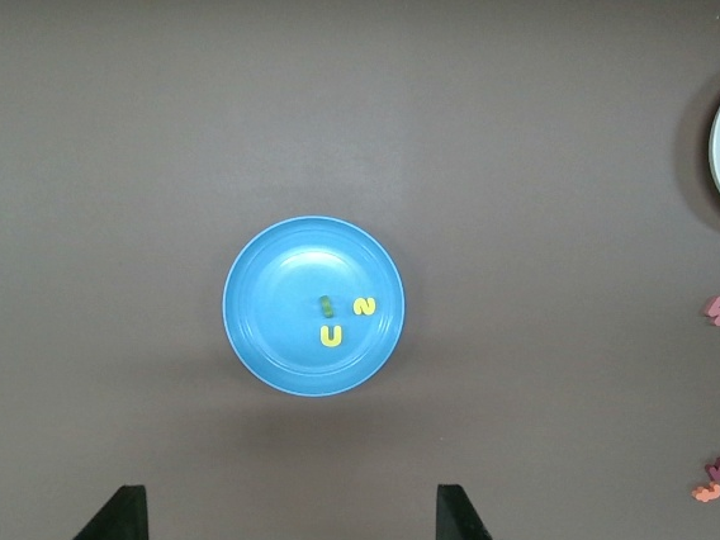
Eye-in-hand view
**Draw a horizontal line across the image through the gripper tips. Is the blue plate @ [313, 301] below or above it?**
The blue plate @ [313, 301] appears above the gripper tips in the image.

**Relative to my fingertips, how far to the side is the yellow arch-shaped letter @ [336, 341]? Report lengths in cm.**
Should be 2.3 centimetres right.

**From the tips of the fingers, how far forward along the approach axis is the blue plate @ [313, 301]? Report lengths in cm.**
39.1 centimetres or so.

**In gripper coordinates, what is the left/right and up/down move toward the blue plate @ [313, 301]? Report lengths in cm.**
Go 0.3 centimetres left and 3.8 centimetres up.

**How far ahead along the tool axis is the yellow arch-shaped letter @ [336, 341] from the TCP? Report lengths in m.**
0.389 metres in the pointing direction.

